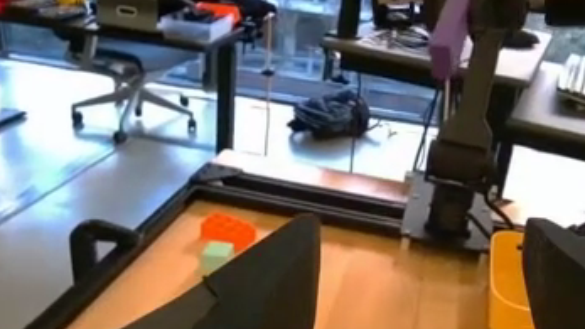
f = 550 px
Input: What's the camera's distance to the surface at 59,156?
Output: 2.94m
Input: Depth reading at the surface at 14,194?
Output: 2.56m
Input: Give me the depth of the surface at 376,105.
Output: 3.47m
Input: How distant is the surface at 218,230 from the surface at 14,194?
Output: 2.11m
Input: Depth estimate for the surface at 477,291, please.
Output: 0.67m
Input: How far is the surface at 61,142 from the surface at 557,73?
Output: 2.58m
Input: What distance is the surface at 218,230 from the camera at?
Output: 0.75m
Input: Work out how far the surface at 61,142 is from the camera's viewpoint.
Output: 3.08m
